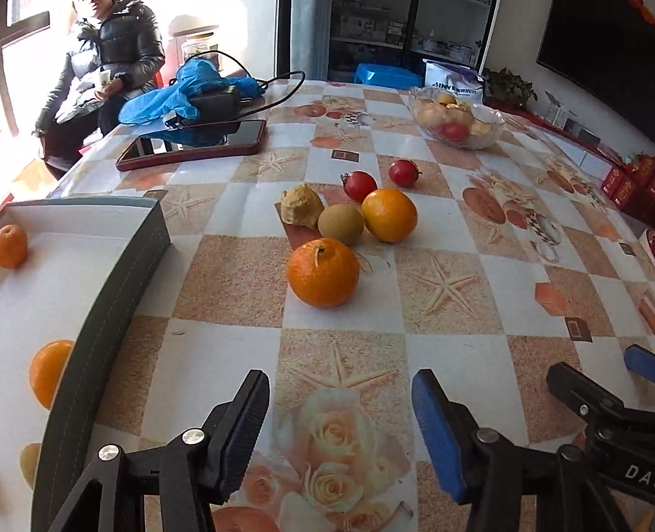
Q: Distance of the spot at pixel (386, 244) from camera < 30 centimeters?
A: yes
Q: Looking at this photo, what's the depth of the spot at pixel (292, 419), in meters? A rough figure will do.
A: Somewhere near 0.12 meters.
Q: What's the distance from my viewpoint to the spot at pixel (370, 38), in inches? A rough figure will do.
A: The spot at pixel (370, 38) sits about 54 inches away.
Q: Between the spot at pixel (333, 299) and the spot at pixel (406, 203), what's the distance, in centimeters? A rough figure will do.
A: Close to 8 centimeters.
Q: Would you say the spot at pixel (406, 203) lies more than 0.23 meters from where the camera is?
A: no
